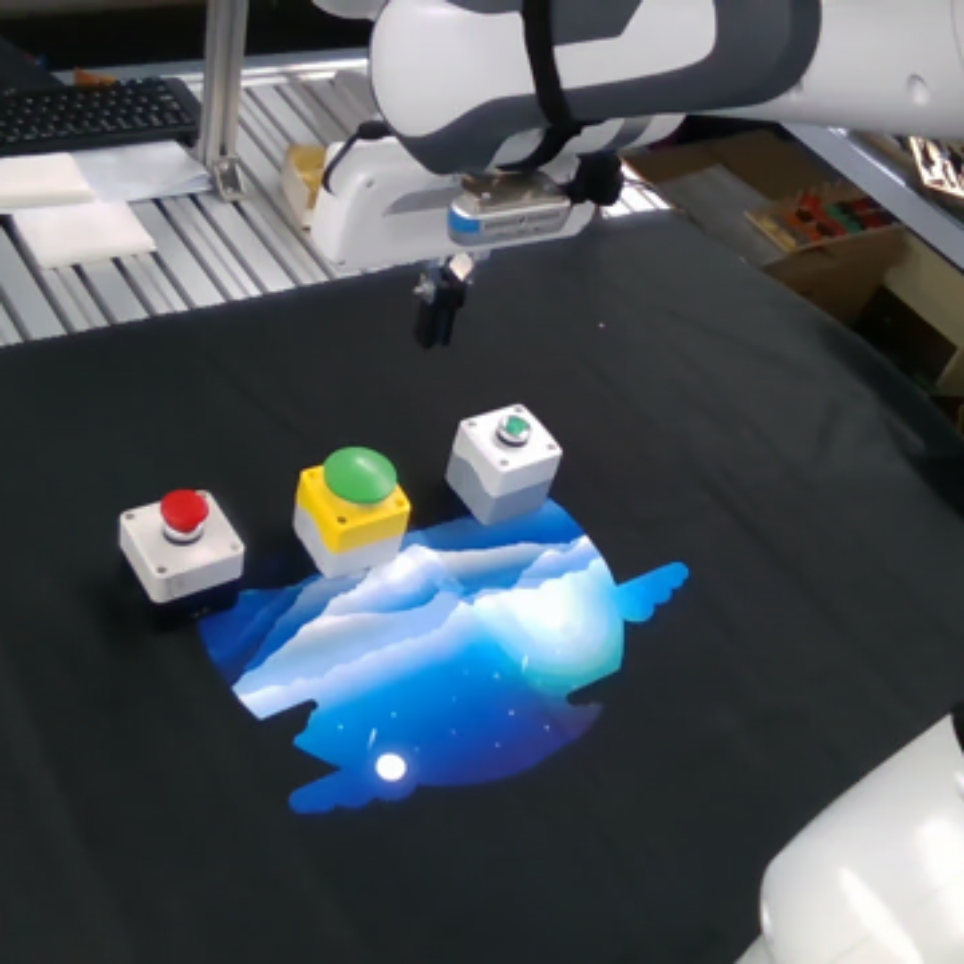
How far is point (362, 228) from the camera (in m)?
0.742
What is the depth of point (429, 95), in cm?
56.8
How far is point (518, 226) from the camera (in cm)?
81.4
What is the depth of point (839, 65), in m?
0.449
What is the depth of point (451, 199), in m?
0.768
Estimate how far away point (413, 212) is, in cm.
75.9
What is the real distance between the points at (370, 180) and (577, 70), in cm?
23.9
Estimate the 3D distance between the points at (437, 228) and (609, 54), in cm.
29.6
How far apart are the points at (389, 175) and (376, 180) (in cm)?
0.9
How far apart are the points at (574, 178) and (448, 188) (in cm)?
9.9
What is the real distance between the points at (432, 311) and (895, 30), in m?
0.459
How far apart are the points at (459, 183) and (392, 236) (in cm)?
5.3
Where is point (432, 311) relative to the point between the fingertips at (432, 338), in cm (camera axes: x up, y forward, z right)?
1.5, -3.1, 0.2
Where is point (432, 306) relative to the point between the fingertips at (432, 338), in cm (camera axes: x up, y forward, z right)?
1.8, -3.3, 0.3
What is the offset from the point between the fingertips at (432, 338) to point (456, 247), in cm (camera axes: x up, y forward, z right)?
5.0, -8.0, 2.2
